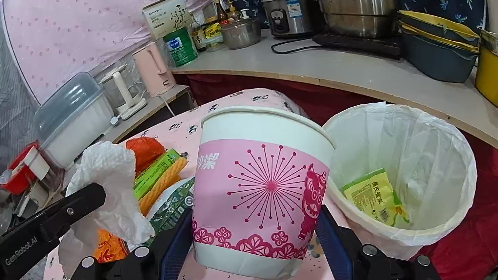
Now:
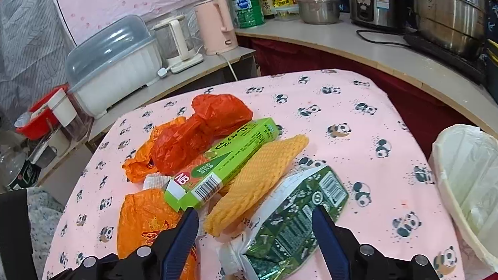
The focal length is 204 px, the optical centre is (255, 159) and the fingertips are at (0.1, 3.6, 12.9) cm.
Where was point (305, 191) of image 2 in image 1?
[177, 197]
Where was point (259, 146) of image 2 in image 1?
[163, 171]
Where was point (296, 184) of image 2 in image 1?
[170, 193]
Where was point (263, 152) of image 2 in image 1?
[163, 175]
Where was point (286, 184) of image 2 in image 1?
[166, 194]
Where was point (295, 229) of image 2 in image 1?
[172, 224]
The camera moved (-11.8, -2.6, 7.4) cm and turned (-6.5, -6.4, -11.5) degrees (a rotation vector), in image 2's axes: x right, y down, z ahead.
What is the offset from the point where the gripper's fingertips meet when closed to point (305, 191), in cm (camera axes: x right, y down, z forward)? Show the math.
Match in image 1: (177, 197)
Lens distortion: too large to triangulate
Depth ≈ 17.5 cm
Right of the camera = (x - centre x) × depth / focal length = (305 - 255) × 17.5 / 204 = 4.3 cm
Down from the camera = (y - centre y) × depth / focal length = (191 - 159) × 17.5 / 204 = 2.7 cm
Offset = (right, down, depth) - fingertips = (4.3, 2.7, 17.5) - (0.1, 3.6, 12.9) = (4.2, -0.9, 4.6) cm
Between the fingers? no
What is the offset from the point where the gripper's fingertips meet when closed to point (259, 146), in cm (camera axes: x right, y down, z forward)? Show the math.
Match in image 1: (163, 171)
Lens distortion: too large to triangulate
Depth ≈ 25.4 cm
Right of the camera = (x - centre x) × depth / focal length = (259 - 255) × 25.4 / 204 = 0.5 cm
Down from the camera = (y - centre y) × depth / focal length = (146 - 159) × 25.4 / 204 = -1.6 cm
Offset = (right, down, depth) - fingertips = (0.5, -1.6, 25.4) - (0.1, 3.6, 12.9) = (0.4, -5.2, 12.5) cm
Between the fingers? no
